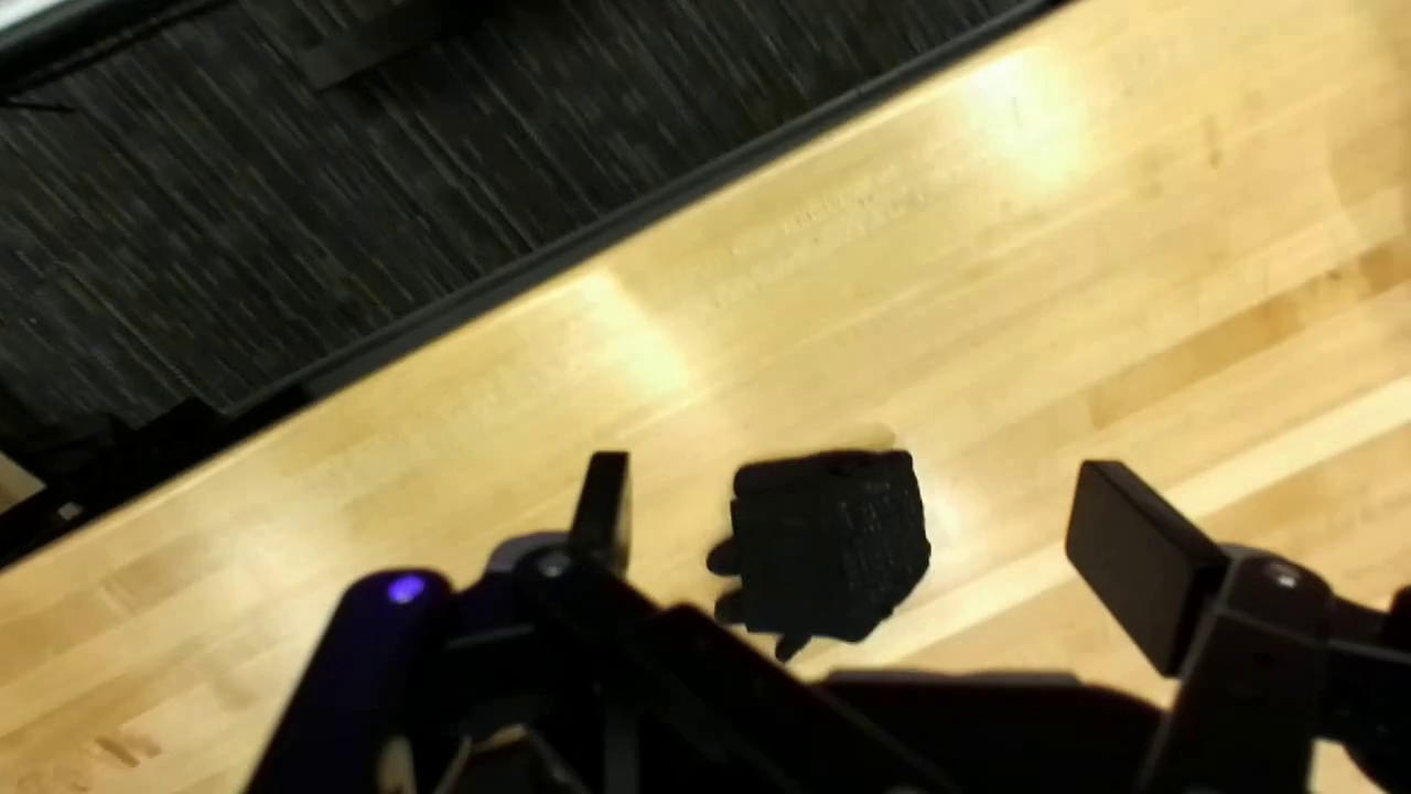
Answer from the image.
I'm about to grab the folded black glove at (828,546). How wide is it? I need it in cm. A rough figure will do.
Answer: approx. 12 centimetres
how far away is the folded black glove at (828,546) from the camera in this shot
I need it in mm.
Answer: approx. 417 millimetres
